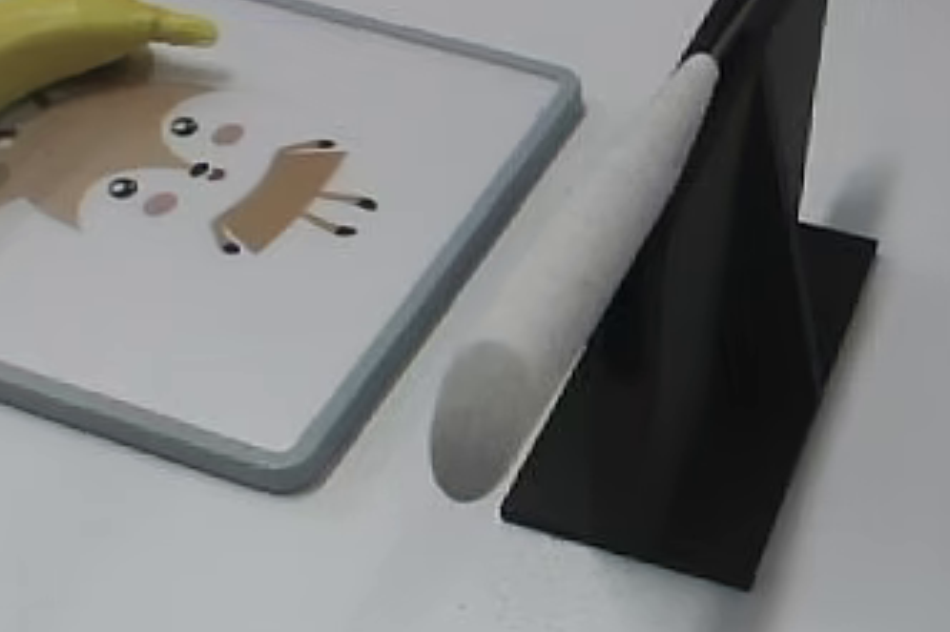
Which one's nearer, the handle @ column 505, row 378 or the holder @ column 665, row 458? The handle
